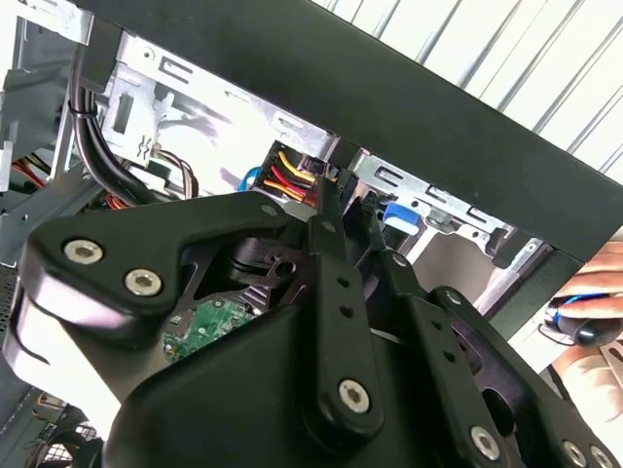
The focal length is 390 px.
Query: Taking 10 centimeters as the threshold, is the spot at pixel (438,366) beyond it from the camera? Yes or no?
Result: No.
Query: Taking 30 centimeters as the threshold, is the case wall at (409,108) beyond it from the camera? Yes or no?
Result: No.
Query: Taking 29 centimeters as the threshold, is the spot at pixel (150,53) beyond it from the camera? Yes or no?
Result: No.
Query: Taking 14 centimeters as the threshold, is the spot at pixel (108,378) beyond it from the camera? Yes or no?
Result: No.
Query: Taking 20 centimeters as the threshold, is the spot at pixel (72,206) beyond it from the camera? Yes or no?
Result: Yes.
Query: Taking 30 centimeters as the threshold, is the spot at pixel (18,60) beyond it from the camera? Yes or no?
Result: No.
